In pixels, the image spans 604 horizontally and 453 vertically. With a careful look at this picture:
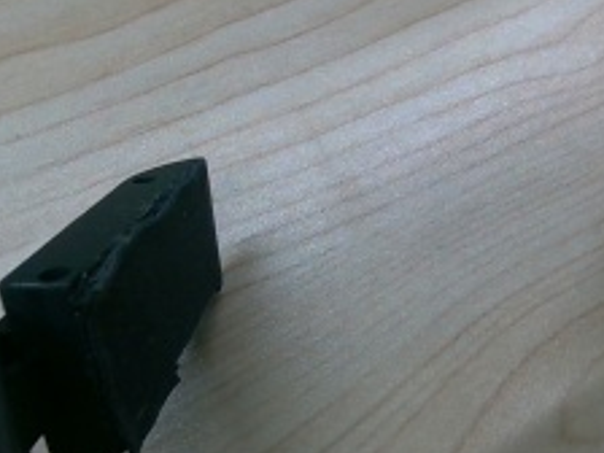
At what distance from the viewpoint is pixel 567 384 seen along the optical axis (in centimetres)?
8.9

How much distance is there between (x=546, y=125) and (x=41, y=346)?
90 mm

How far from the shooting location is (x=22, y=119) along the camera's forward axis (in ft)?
0.411

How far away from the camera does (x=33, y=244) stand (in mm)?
114

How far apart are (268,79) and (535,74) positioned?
54 millimetres

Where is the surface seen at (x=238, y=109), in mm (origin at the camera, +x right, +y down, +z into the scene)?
(-12, -23, 119)

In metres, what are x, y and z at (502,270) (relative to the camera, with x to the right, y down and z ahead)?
(0.035, 0.008, 0.098)

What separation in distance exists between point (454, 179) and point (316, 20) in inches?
1.86

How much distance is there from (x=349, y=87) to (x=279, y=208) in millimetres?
29

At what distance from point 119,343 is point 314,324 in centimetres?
3.7

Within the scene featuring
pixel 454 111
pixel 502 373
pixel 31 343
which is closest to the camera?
pixel 31 343

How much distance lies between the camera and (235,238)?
0.356ft

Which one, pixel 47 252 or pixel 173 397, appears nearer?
pixel 47 252

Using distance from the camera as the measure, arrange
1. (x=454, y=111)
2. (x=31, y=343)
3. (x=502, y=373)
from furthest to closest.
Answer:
(x=454, y=111)
(x=502, y=373)
(x=31, y=343)

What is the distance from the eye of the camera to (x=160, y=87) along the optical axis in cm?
12.4

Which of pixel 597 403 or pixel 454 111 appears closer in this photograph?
pixel 597 403

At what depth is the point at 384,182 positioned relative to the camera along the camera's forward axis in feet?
0.355

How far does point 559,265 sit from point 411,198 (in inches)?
1.15

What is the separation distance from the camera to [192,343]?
4.06 inches

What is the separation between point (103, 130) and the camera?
12.1cm

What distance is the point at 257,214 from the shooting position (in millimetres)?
110

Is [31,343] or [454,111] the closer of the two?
[31,343]

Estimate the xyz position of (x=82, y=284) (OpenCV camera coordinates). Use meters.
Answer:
(-0.023, 0.006, 0.067)
